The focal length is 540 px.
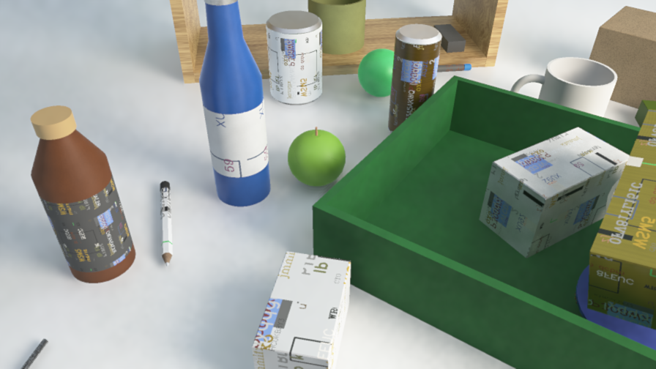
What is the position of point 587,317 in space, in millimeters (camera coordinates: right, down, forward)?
(216, 111, 451)

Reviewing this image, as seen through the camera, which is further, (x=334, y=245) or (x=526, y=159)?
(x=526, y=159)

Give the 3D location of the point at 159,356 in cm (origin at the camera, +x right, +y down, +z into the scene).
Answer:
(-13.6, 13.9, 43.7)

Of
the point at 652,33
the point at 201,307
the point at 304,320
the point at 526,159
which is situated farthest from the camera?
the point at 652,33

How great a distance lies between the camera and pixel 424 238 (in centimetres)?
54.2

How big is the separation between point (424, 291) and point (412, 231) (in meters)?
0.113

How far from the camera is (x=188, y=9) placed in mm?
793

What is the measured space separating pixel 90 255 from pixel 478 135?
0.464 metres

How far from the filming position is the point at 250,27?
0.933 m

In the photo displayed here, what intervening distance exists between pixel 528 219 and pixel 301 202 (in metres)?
0.233

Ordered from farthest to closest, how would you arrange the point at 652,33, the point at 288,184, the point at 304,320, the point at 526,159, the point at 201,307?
1. the point at 652,33
2. the point at 288,184
3. the point at 526,159
4. the point at 201,307
5. the point at 304,320

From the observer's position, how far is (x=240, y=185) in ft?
1.856

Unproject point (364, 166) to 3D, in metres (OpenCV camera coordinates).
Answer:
(0.035, -0.017, 0.515)

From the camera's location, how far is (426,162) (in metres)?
0.644

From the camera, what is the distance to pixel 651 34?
0.713 meters

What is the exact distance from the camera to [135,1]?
3.535 ft

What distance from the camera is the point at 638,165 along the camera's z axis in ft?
1.375

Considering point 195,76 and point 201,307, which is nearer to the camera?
point 201,307

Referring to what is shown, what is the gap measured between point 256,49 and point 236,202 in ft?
1.205

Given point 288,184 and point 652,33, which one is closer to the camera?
point 288,184

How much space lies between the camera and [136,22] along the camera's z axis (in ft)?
3.250

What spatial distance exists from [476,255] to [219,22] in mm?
323

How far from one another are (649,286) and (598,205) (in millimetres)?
191
